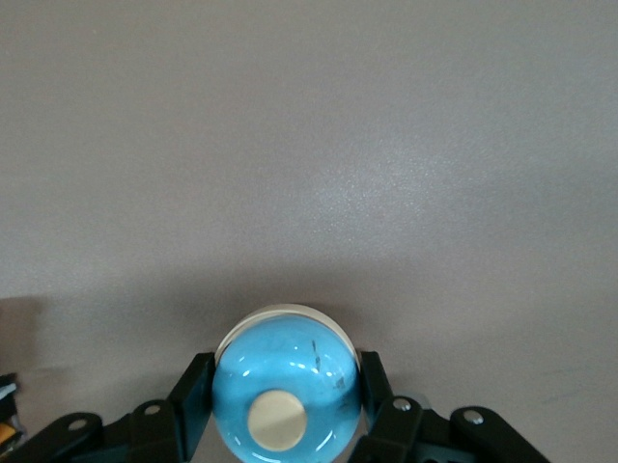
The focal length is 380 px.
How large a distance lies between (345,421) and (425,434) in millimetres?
42

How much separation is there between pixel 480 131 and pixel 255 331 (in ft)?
0.434

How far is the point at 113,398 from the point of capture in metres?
0.168

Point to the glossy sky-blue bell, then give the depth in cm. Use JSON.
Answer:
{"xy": [287, 381], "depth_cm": 13.5}

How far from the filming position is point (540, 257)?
166mm

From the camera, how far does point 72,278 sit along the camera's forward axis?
17.1 cm

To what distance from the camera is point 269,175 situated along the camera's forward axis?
17.0 cm

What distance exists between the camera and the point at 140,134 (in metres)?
0.172

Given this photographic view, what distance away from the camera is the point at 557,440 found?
163mm

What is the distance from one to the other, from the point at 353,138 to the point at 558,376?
0.459 ft

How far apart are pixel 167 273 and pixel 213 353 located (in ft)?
0.140

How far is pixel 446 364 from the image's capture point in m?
0.165

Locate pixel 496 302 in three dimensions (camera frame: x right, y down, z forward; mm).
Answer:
(83, 31, 166)

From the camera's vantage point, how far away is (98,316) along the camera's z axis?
17.0 centimetres

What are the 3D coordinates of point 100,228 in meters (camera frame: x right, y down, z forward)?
(-0.097, -0.002, 0.171)
